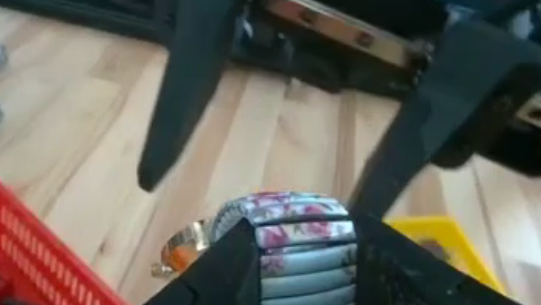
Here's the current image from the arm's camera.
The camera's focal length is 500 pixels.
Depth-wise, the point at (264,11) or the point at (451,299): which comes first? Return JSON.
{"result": "point at (451,299)"}
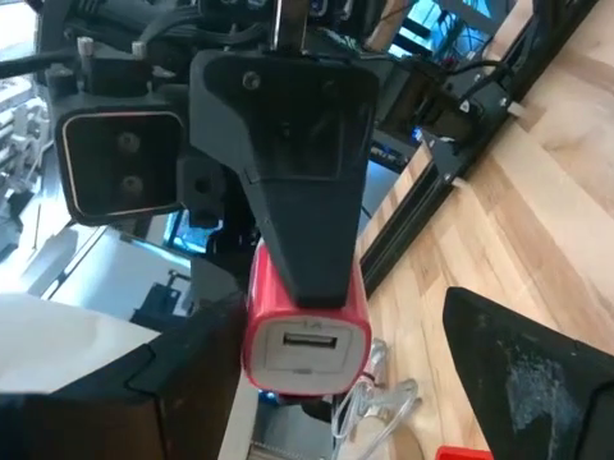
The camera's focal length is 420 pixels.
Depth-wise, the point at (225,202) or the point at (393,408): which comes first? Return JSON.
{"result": "point at (225,202)"}
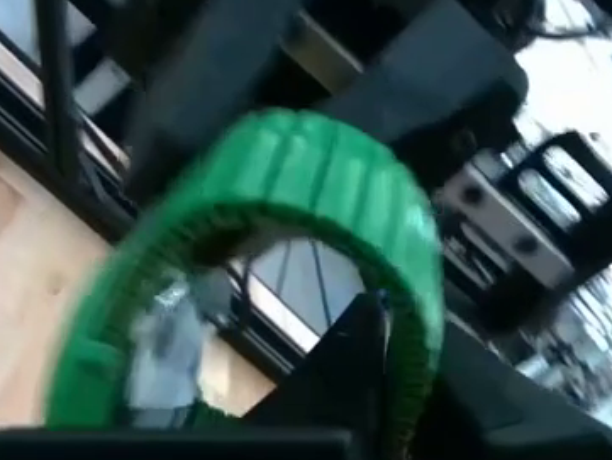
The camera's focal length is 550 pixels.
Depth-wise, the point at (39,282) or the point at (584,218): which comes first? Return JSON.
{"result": "point at (584,218)"}
